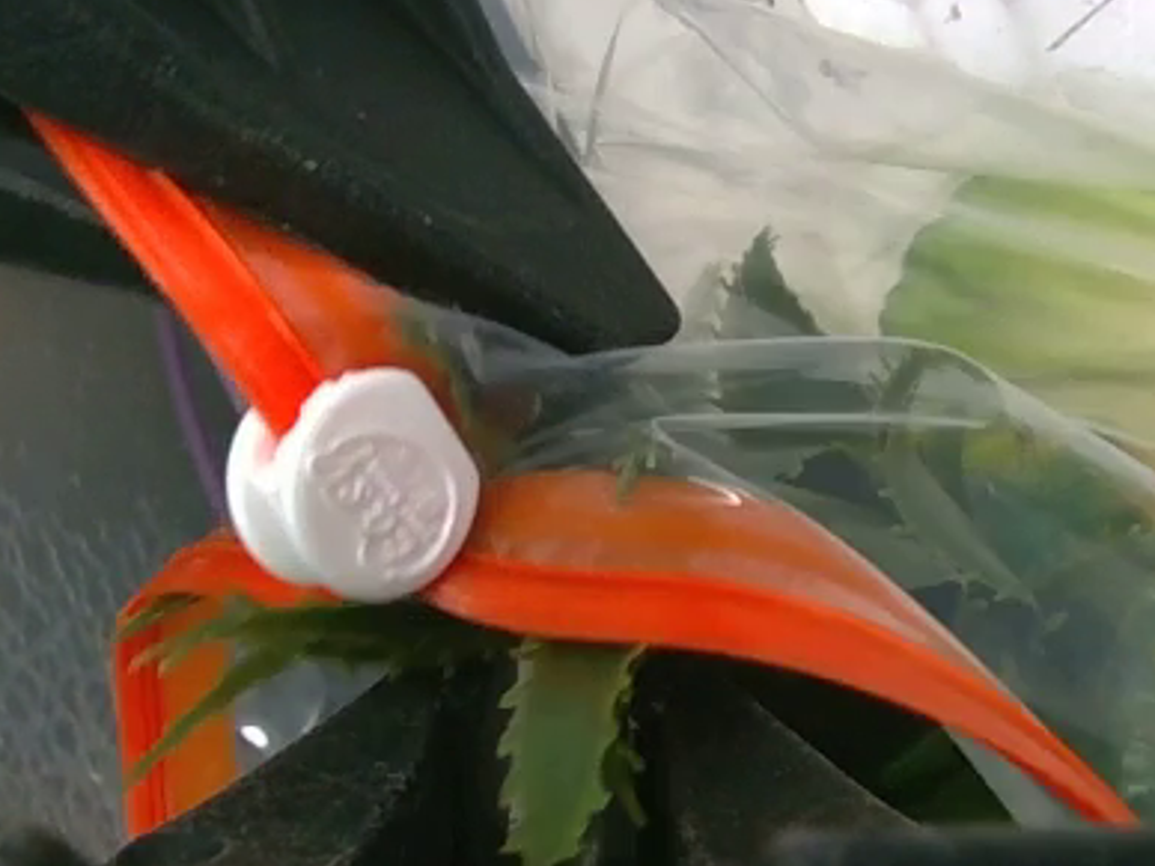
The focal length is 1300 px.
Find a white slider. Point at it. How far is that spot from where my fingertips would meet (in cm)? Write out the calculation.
Where the fingertips would meet: pixel (566, 596), depth ≈ 14.9 cm
White slider: pixel (349, 495), depth ≈ 8.8 cm
Ahead = object depth - fingertip depth = 8.8 - 14.9 = -6.1 cm
Right of the fingertips ≈ -1.2 cm
Down from the fingertips ≈ -1.4 cm
Total distance = sqrt(ahead^2 + right^2 + down^2) = sqrt((-6.1)^2 + (-1.2)^2 + (-1.4)^2) = 6.4 cm
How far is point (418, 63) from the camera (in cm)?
10.8
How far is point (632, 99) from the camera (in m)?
0.368
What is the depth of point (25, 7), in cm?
8.1
